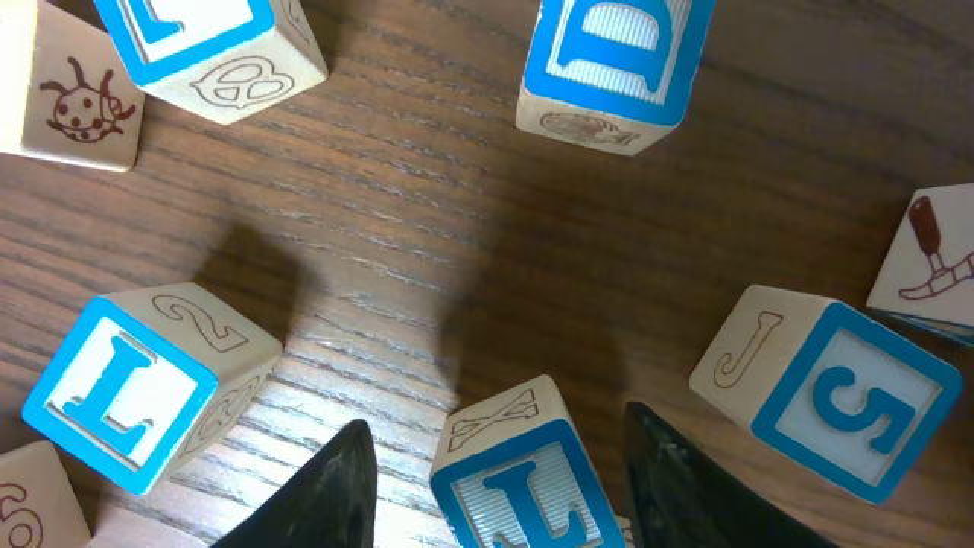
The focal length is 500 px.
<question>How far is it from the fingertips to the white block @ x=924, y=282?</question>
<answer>0.101 m</answer>
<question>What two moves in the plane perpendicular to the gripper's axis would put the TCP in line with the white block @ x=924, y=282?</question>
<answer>0.094 m to the right, 0.026 m up</answer>
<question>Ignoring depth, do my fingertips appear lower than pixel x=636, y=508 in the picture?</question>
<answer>no</answer>
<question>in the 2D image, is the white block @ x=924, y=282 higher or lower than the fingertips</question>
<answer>higher</answer>
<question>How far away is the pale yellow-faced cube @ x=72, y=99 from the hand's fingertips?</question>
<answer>0.110 m</answer>
